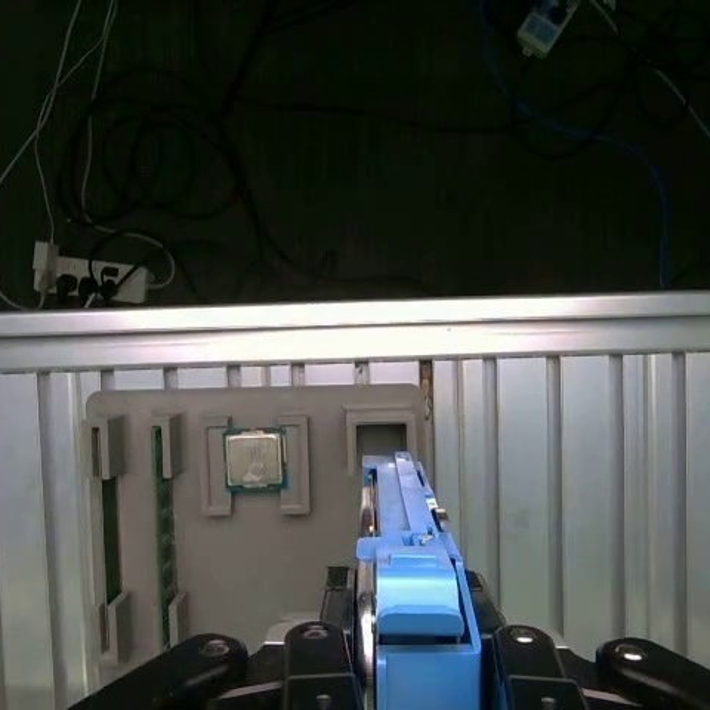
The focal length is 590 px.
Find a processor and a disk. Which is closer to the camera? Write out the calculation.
Processor: at (253, 459), depth ≈ 34.6 cm
Disk: at (397, 509), depth ≈ 17.2 cm
Comparison: 17.2 < 34.6
Closer to the camera: disk
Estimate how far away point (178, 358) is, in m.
0.36
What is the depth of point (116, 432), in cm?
34.6
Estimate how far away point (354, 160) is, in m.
1.17
